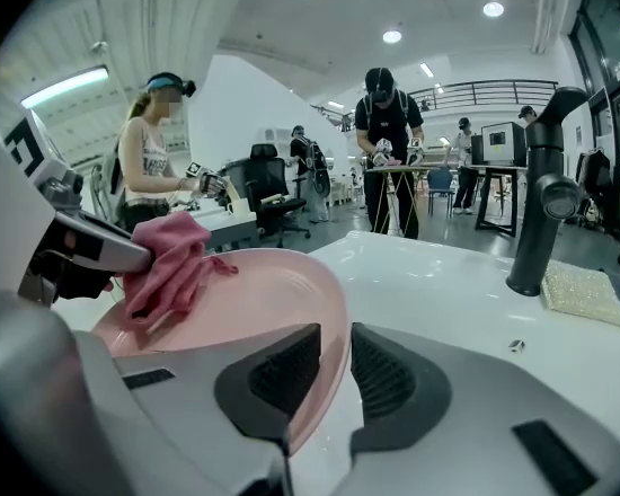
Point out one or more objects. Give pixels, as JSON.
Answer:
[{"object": "small round fitting", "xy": [516, 344]}]

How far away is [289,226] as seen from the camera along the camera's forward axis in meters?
2.223

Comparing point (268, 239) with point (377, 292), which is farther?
point (268, 239)

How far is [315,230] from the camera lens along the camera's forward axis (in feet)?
7.461

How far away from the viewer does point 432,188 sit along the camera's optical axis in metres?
1.961

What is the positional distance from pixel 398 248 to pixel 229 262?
0.255 m

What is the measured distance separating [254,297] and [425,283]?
0.662 ft

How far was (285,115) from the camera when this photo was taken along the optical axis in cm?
299.2

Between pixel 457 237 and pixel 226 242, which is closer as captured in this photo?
pixel 226 242

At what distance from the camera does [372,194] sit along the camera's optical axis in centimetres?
130.5

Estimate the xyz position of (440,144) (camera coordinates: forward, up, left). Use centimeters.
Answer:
(347.0, 289.6, -356.3)

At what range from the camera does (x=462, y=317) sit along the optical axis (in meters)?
0.125

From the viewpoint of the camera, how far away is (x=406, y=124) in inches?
35.17

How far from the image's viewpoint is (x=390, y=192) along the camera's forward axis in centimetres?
123.5

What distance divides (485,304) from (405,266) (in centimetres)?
11.5

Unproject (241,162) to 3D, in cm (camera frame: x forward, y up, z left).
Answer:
(176.7, 94.7, 78.9)

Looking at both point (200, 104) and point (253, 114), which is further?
point (253, 114)

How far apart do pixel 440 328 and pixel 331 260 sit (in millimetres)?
181
